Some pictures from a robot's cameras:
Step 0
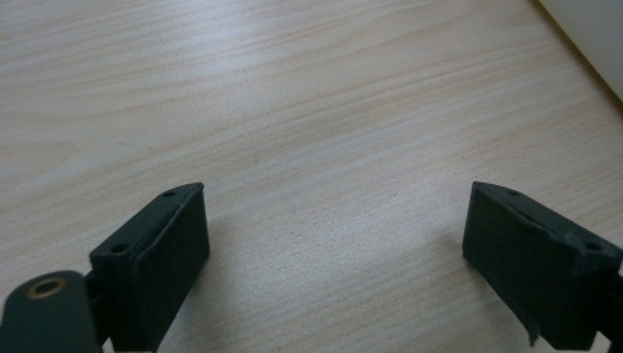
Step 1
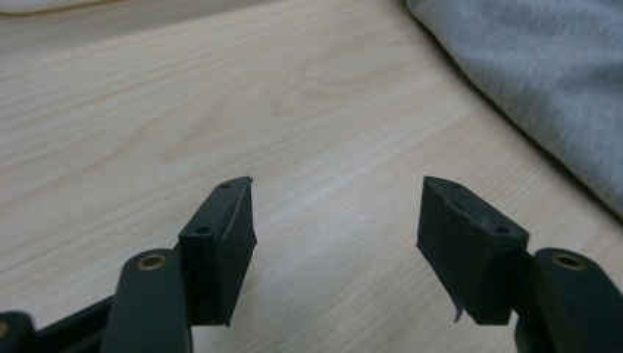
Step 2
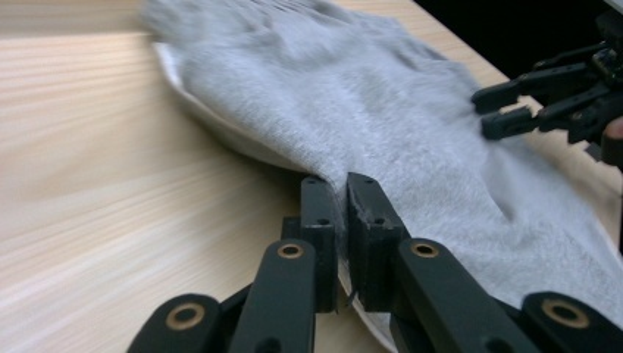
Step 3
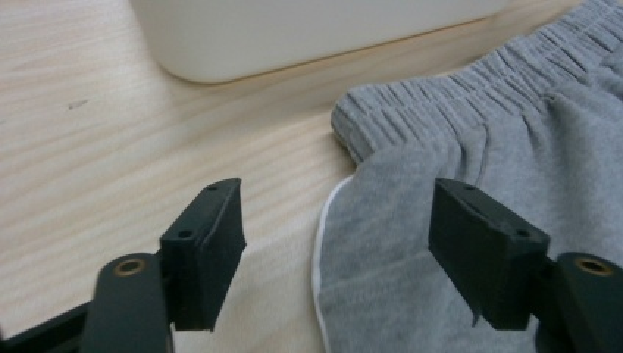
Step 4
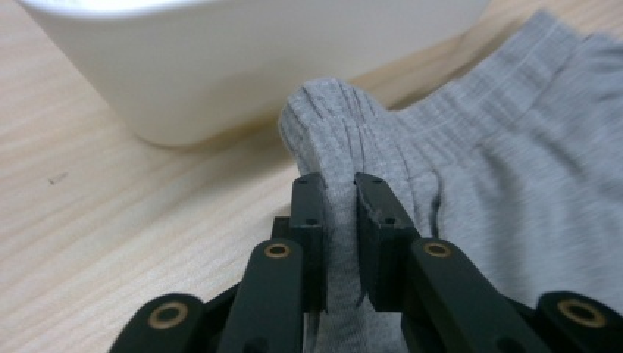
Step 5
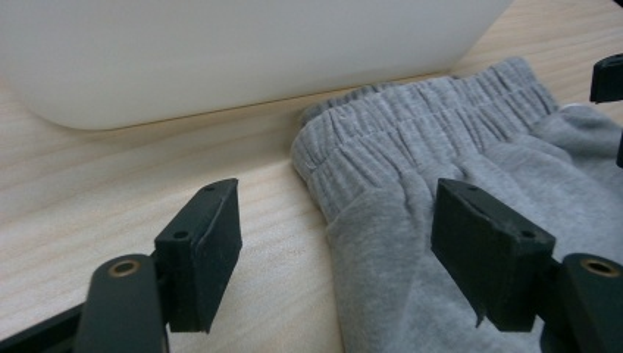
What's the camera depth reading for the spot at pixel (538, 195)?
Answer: Roughly 0.129 metres.
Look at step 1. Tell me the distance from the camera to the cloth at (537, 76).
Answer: Roughly 0.163 metres.
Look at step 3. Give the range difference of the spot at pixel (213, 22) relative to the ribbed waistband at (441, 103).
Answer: Roughly -0.041 metres.
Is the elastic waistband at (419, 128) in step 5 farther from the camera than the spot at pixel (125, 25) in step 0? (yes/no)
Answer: No.
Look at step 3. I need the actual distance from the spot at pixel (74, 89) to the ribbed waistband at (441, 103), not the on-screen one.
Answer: Roughly 0.196 metres.
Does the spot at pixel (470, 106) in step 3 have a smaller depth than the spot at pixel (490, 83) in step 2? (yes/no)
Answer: Yes.
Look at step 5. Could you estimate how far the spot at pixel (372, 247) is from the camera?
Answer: Roughly 0.101 metres.
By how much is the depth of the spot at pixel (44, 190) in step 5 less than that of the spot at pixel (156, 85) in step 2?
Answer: 0.054 metres.
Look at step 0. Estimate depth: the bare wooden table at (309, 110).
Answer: Roughly 0.127 metres.
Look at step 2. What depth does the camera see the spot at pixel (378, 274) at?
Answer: Roughly 0.079 metres.
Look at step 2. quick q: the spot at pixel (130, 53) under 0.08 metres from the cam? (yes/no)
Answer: No.
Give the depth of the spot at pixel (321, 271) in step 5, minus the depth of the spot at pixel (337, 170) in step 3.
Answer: -0.021 metres.
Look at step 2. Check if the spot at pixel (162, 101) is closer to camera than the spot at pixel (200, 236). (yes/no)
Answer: No.
